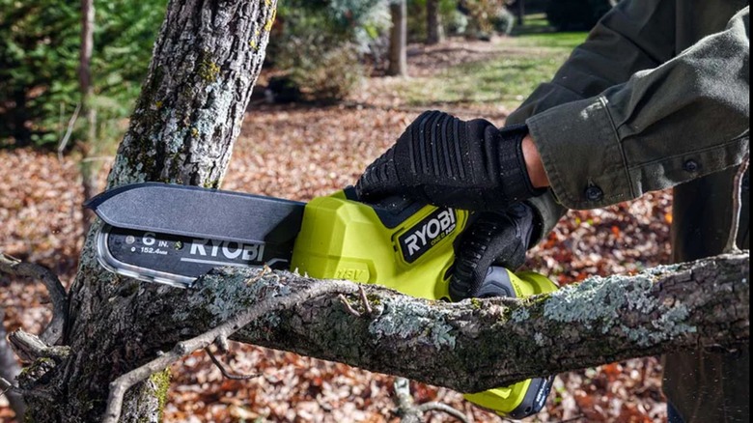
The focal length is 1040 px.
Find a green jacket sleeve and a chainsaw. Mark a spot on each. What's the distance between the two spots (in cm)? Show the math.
Green jacket sleeve: pixel (652, 126), depth ≈ 82.7 cm
Chainsaw: pixel (306, 248), depth ≈ 89.9 cm
Difference across the image ≈ 29.8 cm
Depth difference = 89.9 - 82.7 = 7.2 cm
Distance = √(difference across the image² + depth difference²) = √(29.8² + 7.2²) = 30.7 cm
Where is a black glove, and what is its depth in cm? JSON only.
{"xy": [453, 165], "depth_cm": 88.3}
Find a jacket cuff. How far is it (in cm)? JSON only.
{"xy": [582, 155], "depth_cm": 84.3}
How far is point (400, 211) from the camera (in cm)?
92.0
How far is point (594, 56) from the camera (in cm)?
112.5
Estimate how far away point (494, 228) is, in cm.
100.0
